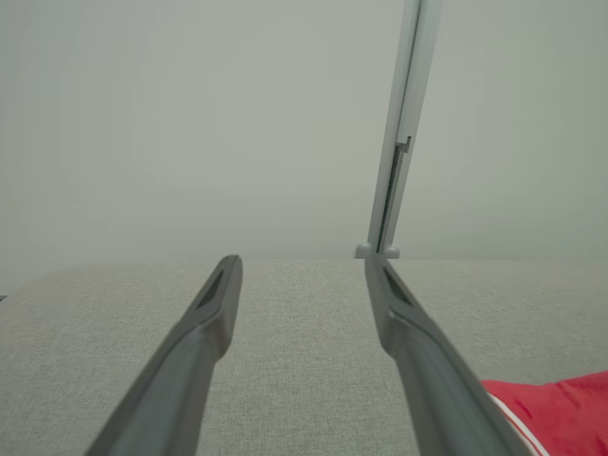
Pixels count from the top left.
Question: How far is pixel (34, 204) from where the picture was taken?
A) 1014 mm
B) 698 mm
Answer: B

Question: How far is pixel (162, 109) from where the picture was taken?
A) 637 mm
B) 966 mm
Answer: A

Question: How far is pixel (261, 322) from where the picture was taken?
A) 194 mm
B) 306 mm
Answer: B

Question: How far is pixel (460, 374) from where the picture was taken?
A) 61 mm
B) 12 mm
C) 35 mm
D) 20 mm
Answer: A

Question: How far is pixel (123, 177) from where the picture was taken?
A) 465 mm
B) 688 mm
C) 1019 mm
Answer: B

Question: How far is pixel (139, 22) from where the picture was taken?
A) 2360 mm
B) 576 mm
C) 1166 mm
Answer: B

